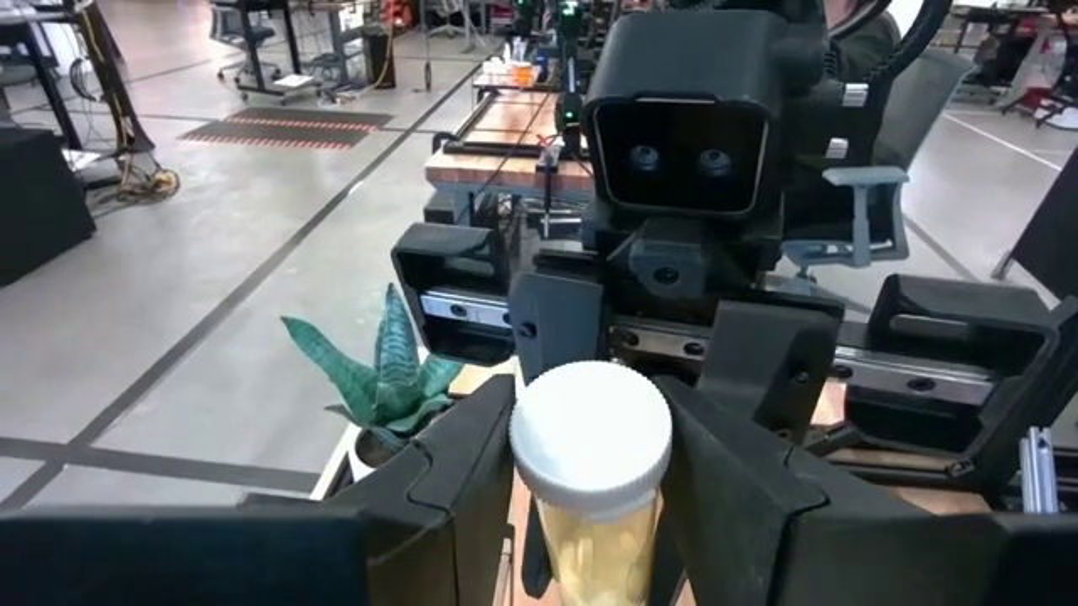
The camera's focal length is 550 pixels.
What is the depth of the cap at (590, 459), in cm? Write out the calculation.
Physical span ≈ 2.6 cm
Edges: (590, 362), (590, 515)
Apparent span = 515 − 362 = 153 px
Distance from the camera = focal length × physical span ÷ apparent span = 550 × 2.6 ÷ 153 = 9.3 cm
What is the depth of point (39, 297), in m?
2.477
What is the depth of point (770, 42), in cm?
13.0
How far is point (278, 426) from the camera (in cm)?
185.4
